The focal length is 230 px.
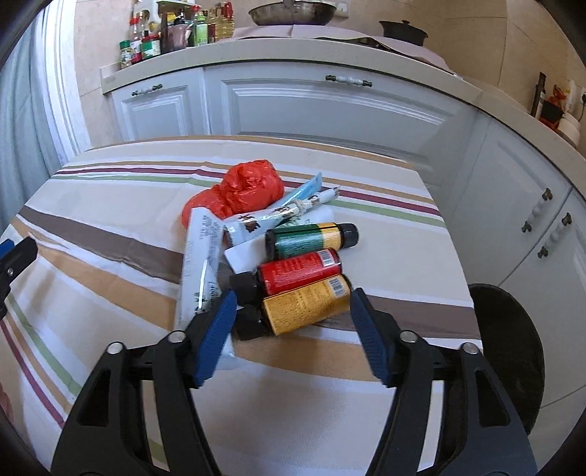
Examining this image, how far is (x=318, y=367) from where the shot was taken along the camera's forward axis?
0.114 meters

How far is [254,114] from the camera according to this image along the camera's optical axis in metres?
0.563

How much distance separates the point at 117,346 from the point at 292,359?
0.305 feet

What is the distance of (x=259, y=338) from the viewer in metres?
0.125

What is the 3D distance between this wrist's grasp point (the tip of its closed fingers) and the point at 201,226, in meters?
0.072

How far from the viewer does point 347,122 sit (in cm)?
55.2

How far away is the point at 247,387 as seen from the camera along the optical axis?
10.3cm

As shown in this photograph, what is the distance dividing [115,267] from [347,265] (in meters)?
0.195

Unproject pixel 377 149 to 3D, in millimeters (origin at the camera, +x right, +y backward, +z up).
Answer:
(247, -600, 256)

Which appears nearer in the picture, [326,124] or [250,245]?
[250,245]

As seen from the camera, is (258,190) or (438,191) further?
(438,191)

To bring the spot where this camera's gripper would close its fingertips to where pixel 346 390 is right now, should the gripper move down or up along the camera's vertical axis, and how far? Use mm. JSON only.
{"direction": "down", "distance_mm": 50}

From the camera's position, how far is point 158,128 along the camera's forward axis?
578mm

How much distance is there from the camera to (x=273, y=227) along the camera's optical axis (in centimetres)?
17.2

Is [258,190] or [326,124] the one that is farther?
[326,124]

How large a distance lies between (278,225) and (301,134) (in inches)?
20.00

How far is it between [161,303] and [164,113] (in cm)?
66.6

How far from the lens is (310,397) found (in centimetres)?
10.1

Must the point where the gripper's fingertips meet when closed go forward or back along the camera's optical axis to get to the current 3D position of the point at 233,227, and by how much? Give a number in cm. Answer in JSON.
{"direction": "forward", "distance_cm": 3.1}

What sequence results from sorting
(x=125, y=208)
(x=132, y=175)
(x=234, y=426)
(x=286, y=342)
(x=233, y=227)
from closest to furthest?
1. (x=234, y=426)
2. (x=286, y=342)
3. (x=233, y=227)
4. (x=125, y=208)
5. (x=132, y=175)

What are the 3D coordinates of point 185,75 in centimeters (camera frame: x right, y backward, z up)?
(-30.1, -45.7, 44.9)

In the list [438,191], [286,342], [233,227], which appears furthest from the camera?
[438,191]

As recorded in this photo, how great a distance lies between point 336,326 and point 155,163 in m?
0.313

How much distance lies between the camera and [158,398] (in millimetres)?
43

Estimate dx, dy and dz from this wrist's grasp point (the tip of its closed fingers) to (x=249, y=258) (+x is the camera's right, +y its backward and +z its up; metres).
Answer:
(-0.033, -0.032, 0.020)

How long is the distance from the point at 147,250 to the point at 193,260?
7.9 cm

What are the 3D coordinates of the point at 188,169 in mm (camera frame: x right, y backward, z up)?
(-135, -257, 85)
